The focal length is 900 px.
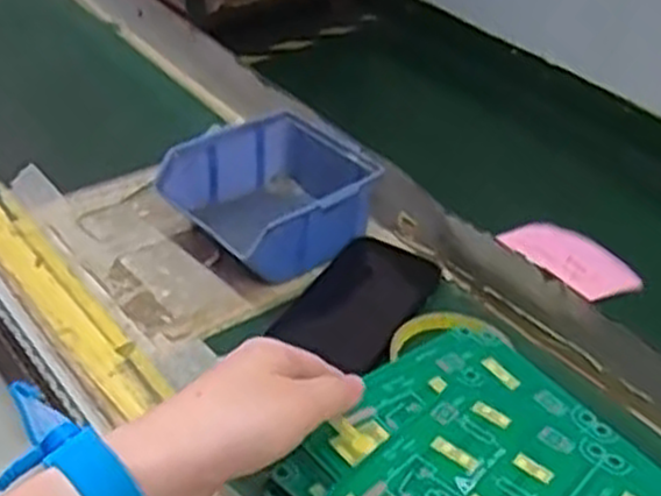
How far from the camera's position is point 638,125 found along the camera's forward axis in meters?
2.202

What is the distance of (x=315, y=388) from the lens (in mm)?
413

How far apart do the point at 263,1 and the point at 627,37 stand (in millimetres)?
954

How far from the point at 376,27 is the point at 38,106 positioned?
1724 mm

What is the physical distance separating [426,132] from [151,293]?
1877 millimetres

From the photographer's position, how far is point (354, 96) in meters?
2.474

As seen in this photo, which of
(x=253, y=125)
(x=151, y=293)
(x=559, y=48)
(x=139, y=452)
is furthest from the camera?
(x=559, y=48)

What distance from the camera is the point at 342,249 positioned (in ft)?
2.261

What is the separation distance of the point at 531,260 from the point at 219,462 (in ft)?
1.023

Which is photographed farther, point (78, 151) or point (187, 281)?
point (78, 151)

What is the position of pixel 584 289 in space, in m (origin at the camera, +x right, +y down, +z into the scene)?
(0.167, 0.027, 0.593)

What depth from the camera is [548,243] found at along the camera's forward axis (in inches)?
25.23

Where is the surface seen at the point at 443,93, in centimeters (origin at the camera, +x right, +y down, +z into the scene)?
(30.4, -41.4, 240.9)

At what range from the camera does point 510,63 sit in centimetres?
232.1

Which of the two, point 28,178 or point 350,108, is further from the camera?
point 350,108

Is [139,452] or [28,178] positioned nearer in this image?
[139,452]

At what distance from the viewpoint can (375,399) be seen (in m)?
0.461

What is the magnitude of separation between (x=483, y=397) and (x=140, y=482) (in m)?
0.194

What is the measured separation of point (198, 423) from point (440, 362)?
0.168 meters

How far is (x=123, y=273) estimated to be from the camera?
65.8 centimetres

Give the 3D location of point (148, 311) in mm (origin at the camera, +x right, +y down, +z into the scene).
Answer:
(-127, 44, 627)

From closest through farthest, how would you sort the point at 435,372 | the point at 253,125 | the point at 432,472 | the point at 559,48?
1. the point at 432,472
2. the point at 435,372
3. the point at 253,125
4. the point at 559,48

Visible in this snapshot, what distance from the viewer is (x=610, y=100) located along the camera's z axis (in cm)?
220.8
